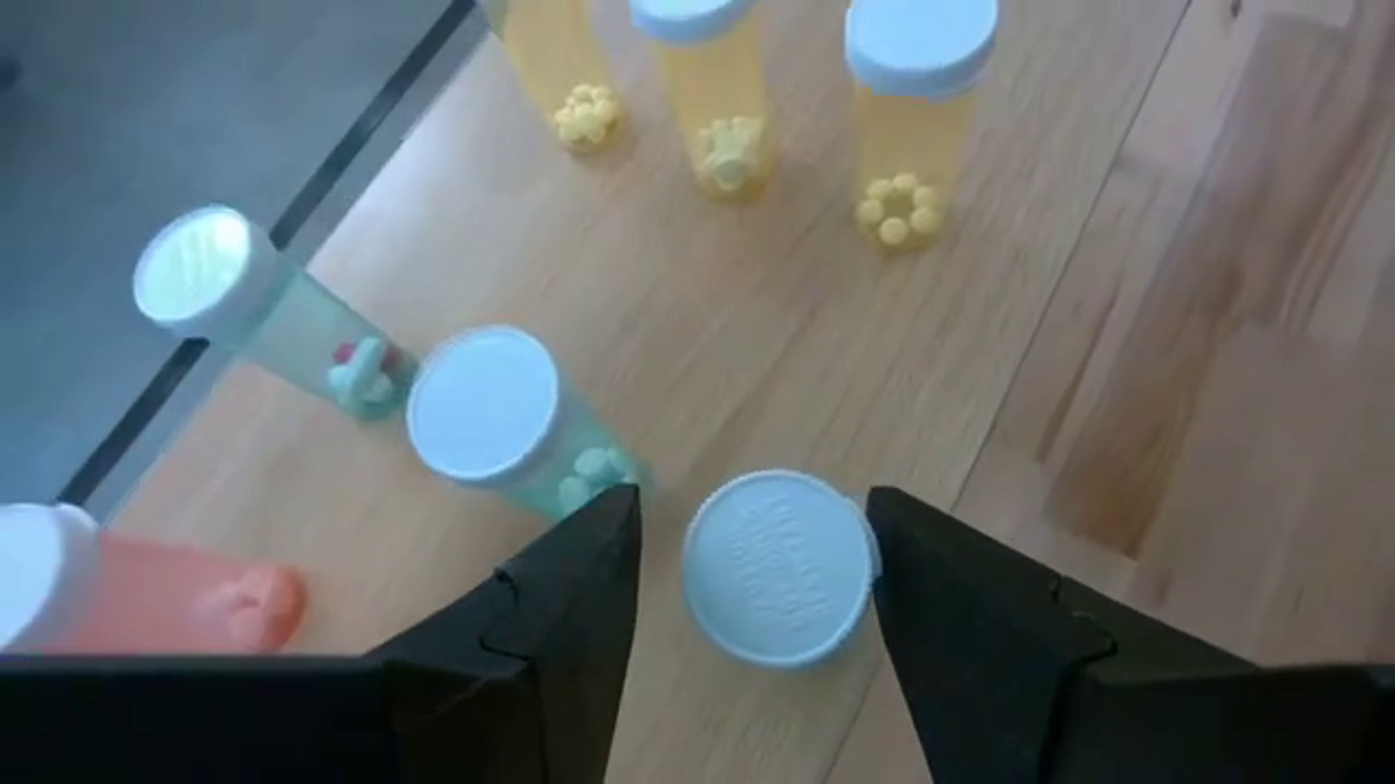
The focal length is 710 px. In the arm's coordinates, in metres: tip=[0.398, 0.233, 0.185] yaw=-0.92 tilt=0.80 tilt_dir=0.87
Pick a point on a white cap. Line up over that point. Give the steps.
White cap: pixel (781, 558)
Going straight down, the gripper lands at: (767, 520)
Error right in the picture ~ 0.003 m
Error up in the picture ~ -0.008 m
Picture right, in the arm's axes = (cos(yaw), sin(yaw)) = (cos(-0.92), sin(-0.92)) = (0.606, -0.796)
Picture up, in the arm's axes = (-sin(yaw), cos(yaw)) = (0.796, 0.606)
Move = error right * picture right + error up * picture up = 0.003 * (0.606, -0.796) + (-0.008) * (0.796, 0.606) = (-0.005, -0.007) m
Goal = tip + move = (0.398, 0.233) + (-0.005, -0.007) = (0.393, 0.226) m
Length of the move = sqrt((-0.005)**2 + (-0.007)**2) = 0.009 m
Lined up before moving (within 0.02 m)? 0.009 < 0.02, so yes
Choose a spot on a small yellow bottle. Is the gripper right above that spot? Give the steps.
Small yellow bottle: pixel (918, 44)
Going straight down, the gripper lands at: (767, 520)
Error right in the picture ~ 0.031 m
Error up in the picture ~ 0.079 m
Picture right, in the arm's axes = (cos(yaw), sin(yaw)) = (cos(-0.92), sin(-0.92)) = (0.606, -0.796)
Picture up, in the arm's axes = (-sin(yaw), cos(yaw)) = (0.796, 0.606)
Move = error right * picture right + error up * picture up = 0.031 * (0.606, -0.796) + 0.079 * (0.796, 0.606) = (0.082, 0.023) m
Goal = tip + move = (0.398, 0.233) + (0.082, 0.023) = (0.480, 0.256) m
Length of the move = sqrt(0.082**2 + 0.023**2) = 0.085 m
Lined up (within 0.02 m)? 0.085 >= 0.02, so no
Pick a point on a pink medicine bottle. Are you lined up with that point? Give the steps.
Pink medicine bottle: pixel (110, 591)
Going straight down, the gripper lands at: (767, 520)
Error right in the picture ~ -0.118 m
Error up in the picture ~ -0.008 m
Picture right, in the arm's axes = (cos(yaw), sin(yaw)) = (cos(-0.92), sin(-0.92)) = (0.606, -0.796)
Picture up, in the arm's axes = (-sin(yaw), cos(yaw)) = (0.796, 0.606)
Move = error right * picture right + error up * picture up = -0.118 * (0.606, -0.796) + (-0.008) * (0.796, 0.606) = (-0.078, 0.089) m
Goal = tip + move = (0.398, 0.233) + (-0.078, 0.089) = (0.320, 0.322) m
Length of the move = sqrt((-0.078)**2 + 0.089**2) = 0.118 m
Lined up (within 0.02 m)? 0.118 >= 0.02, so no
